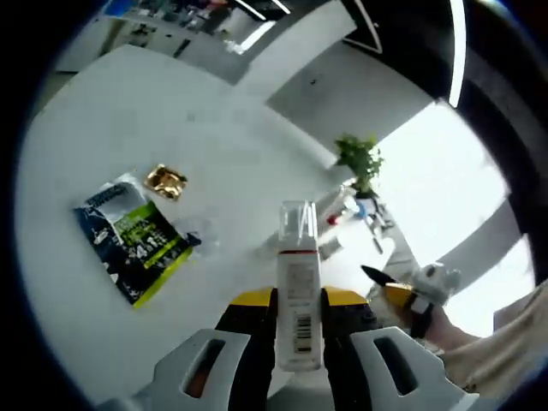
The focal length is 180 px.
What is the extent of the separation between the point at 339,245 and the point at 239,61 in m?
1.143

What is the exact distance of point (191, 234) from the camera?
0.231 m

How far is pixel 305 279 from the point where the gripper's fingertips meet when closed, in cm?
2.2

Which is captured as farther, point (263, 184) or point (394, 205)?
point (394, 205)

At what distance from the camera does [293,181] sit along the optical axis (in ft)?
2.002

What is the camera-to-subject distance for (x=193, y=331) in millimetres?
153

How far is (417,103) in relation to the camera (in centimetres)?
179.8

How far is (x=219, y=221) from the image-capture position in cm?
28.7

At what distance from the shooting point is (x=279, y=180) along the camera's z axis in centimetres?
53.7

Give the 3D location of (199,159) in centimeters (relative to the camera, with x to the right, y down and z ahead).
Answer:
(-18.7, -10.4, 32.7)

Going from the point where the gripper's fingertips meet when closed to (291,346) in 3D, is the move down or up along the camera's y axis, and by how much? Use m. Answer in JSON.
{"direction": "down", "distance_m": 0.033}

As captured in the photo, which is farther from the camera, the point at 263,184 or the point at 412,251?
the point at 412,251

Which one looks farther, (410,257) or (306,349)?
(410,257)

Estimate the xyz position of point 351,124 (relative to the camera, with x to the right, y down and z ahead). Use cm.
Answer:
(89.7, -128.6, 239.7)

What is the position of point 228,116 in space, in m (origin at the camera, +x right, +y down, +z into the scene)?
(-0.218, -0.325, 0.537)

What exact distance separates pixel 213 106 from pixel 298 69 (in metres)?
2.538

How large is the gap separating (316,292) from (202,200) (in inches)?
9.93

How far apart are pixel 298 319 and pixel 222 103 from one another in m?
0.717

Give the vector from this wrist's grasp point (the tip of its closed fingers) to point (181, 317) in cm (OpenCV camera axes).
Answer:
(-12.4, 7.3, 3.1)

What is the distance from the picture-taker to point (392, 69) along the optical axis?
1902 mm

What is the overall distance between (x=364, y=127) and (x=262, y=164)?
2.378m

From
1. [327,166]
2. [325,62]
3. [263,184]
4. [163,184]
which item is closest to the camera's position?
[163,184]

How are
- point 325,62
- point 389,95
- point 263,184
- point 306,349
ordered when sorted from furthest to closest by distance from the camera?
point 325,62
point 389,95
point 263,184
point 306,349

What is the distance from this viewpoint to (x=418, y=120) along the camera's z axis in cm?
184.1

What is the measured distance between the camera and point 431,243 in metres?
1.753

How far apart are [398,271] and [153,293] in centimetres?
236.5

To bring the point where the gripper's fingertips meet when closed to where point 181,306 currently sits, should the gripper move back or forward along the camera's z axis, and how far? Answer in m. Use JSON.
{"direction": "forward", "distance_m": 0.039}
